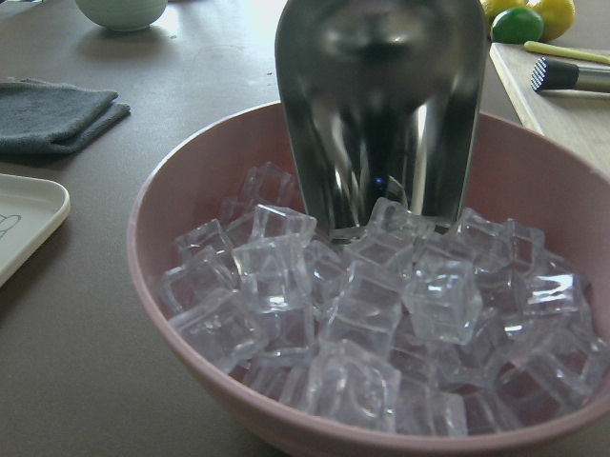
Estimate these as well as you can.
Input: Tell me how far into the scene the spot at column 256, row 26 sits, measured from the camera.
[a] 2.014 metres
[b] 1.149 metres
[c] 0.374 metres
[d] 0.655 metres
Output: d
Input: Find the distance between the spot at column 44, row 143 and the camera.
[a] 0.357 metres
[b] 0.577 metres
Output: a
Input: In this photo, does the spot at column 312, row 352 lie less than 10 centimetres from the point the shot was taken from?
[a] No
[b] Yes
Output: a
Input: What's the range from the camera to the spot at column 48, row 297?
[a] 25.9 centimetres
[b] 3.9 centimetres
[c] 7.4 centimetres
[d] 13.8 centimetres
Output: a
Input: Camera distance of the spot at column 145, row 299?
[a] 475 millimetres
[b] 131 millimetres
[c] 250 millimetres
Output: b
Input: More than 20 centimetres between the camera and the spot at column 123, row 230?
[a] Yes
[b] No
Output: a
